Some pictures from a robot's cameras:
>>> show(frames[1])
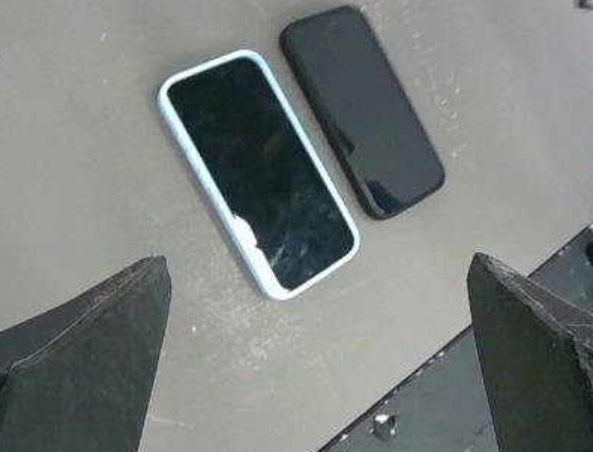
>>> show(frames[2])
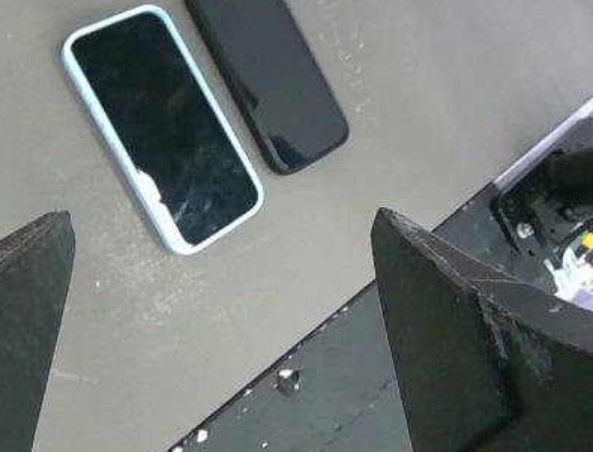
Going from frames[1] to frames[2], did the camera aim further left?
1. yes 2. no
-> 2
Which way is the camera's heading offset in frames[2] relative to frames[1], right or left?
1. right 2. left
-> 1
